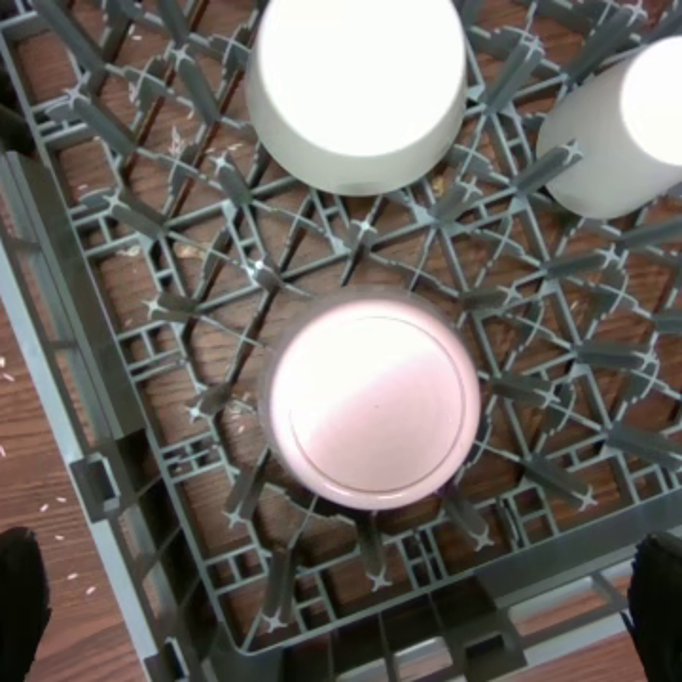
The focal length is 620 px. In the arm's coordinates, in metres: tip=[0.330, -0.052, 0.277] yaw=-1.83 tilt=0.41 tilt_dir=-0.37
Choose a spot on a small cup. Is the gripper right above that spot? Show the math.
Small cup: pixel (645, 116)
Spot straight below the gripper: (318, 405)
Offset right in the image ≈ 0.139 m
Offset up in the image ≈ 0.127 m
Image right, in the arm's axes = (cos(yaw), sin(yaw)) = (cos(-1.83), sin(-1.83)) = (-0.256, -0.967)
Image up, in the arm's axes = (-sin(yaw), cos(yaw)) = (0.967, -0.256)
Move = offset right · image right + offset up · image up = 0.139 · (-0.256, -0.967) + 0.127 · (0.967, -0.256) = (0.087, -0.167) m
Target = tip + move = (0.330, -0.052) + (0.087, -0.167) = (0.417, -0.219) m
Length of the move = √(0.087² + (-0.167)²) = 0.188 m
Lined up (within 0.02 m)? 0.188 ≥ 0.02, so no
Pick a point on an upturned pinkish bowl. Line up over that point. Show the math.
Upturned pinkish bowl: pixel (376, 402)
Spot straight below the gripper: (318, 405)
Offset right in the image ≈ 0.026 m
Offset up in the image ≈ 0.002 m
Image right, in the arm's axes = (cos(yaw), sin(yaw)) = (cos(-1.83), sin(-1.83)) = (-0.256, -0.967)
Image up, in the arm's axes = (-sin(yaw), cos(yaw)) = (0.967, -0.256)
Move = offset right · image right + offset up · image up = 0.026 · (-0.256, -0.967) + 0.002 · (0.967, -0.256) = (-0.005, -0.026) m
Target = tip + move = (0.330, -0.052) + (-0.005, -0.026) = (0.325, -0.078) m
Length of the move = √((-0.005)² + (-0.026)²) = 0.026 m
Lined up before the move (within 0.02 m)? 0.026 ≥ 0.02, so no
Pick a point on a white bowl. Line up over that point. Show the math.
White bowl: pixel (360, 86)
Spot straight below the gripper: (318, 405)
Offset right in the image ≈ 0.019 m
Offset up in the image ≈ 0.147 m
Image right, in the arm's axes = (cos(yaw), sin(yaw)) = (cos(-1.83), sin(-1.83)) = (-0.256, -0.967)
Image up, in the arm's axes = (-sin(yaw), cos(yaw)) = (0.967, -0.256)
Move = offset right · image right + offset up · image up = 0.019 · (-0.256, -0.967) + 0.147 · (0.967, -0.256) = (0.137, -0.056) m
Target = tip + move = (0.330, -0.052) + (0.137, -0.056) = (0.467, -0.108) m
Length of the move = √(0.137² + (-0.056)²) = 0.148 m
Lined up before the move (within 0.02 m)? 0.148 ≥ 0.02, so no
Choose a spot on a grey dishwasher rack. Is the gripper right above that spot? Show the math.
Grey dishwasher rack: pixel (114, 512)
Spot straight below the gripper: (318, 405)
Offset right in the image ≈ -0.095 m
Offset up in the image ≈ -0.051 m
Image right, in the arm's axes = (cos(yaw), sin(yaw)) = (cos(-1.83), sin(-1.83)) = (-0.256, -0.967)
Image up, in the arm's axes = (-sin(yaw), cos(yaw)) = (0.967, -0.256)
Move = offset right · image right + offset up · image up = -0.095 · (-0.256, -0.967) + (-0.051) · (0.967, -0.256) = (-0.025, 0.105) m
Target = tip + move = (0.330, -0.052) + (-0.025, 0.105) = (0.305, 0.053) m
Length of the move = √((-0.025)² + 0.105²) = 0.108 m
Lined up (within 0.02 m)? 0.108 ≥ 0.02, so no
